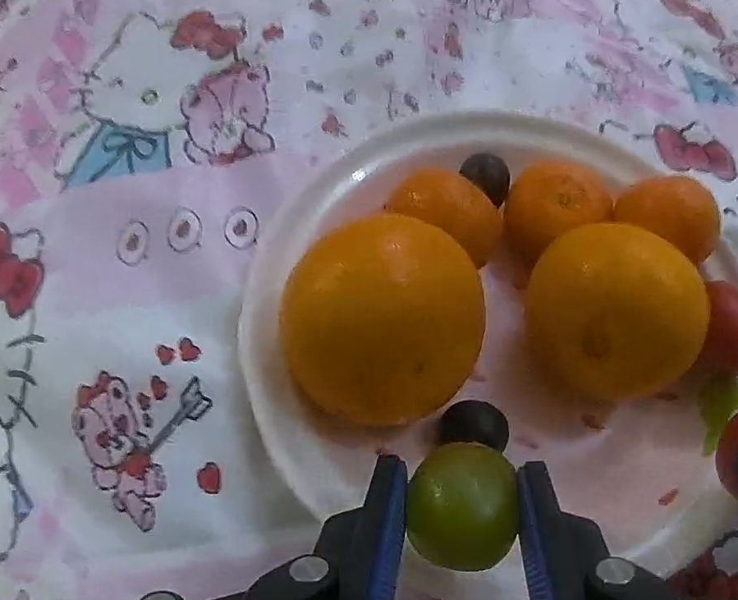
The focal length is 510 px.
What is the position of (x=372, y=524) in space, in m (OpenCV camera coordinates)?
(0.000, 0.040, 0.085)

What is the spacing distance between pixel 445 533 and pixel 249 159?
166mm

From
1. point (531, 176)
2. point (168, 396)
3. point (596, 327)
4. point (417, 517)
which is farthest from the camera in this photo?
point (531, 176)

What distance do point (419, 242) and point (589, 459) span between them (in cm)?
9.7

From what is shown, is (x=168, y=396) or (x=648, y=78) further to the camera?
(x=648, y=78)

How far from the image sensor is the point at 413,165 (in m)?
0.201

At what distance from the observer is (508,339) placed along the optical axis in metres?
0.182

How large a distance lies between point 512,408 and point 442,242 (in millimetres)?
68

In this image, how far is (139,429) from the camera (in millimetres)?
155

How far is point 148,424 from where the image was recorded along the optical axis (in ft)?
0.510

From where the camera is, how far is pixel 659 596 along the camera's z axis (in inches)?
2.25

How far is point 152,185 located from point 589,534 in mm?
197

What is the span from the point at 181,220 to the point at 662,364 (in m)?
0.180

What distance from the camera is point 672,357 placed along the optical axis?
0.442ft

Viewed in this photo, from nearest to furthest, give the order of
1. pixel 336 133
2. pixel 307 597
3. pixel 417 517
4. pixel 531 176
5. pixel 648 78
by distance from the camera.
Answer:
pixel 307 597, pixel 417 517, pixel 531 176, pixel 336 133, pixel 648 78

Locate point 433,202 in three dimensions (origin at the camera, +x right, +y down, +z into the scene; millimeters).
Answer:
(21, -34, 171)

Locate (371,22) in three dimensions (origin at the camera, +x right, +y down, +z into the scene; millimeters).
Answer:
(-4, -143, 234)

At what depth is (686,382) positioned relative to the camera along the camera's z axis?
165mm

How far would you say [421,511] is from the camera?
0.104m

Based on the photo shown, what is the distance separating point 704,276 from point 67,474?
25.6 centimetres

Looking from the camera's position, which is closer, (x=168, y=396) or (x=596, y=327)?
(x=596, y=327)

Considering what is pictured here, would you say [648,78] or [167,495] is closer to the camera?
[167,495]

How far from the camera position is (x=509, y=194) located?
7.53 inches
